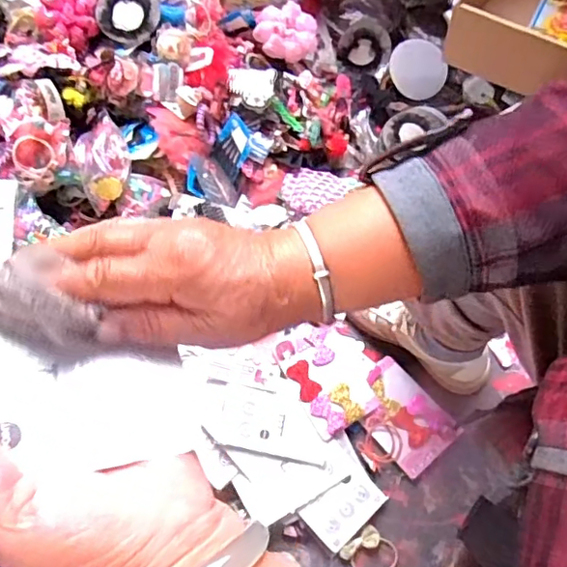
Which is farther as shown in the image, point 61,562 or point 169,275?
point 169,275

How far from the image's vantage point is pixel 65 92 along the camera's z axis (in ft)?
2.595

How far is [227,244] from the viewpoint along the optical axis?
281 millimetres

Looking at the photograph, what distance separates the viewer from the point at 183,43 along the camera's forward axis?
2.791 feet

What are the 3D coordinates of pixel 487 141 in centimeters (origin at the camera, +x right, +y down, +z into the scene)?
(10.8, -7.5, 30.1)

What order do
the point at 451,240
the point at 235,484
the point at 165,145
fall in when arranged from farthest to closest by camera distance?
the point at 165,145 → the point at 235,484 → the point at 451,240

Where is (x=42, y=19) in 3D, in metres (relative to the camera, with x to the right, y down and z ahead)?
(-0.348, -0.380, 0.821)

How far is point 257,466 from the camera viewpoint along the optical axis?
697 mm

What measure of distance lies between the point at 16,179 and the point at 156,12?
0.342m

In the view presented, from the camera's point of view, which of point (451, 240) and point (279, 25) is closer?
point (451, 240)

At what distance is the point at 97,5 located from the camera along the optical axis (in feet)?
2.821

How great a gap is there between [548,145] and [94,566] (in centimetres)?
28.7

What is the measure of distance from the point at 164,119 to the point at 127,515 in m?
0.699

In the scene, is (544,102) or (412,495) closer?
(544,102)

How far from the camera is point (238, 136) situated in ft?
2.822

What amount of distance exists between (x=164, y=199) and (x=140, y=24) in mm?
268

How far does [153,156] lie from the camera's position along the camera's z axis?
2.728 ft

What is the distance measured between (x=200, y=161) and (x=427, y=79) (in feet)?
1.274

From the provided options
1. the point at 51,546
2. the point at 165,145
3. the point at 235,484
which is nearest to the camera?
the point at 51,546

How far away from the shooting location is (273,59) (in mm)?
927

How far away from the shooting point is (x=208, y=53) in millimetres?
856

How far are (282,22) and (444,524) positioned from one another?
0.781m

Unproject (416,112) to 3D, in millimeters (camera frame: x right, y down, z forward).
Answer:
(204, -261, 867)
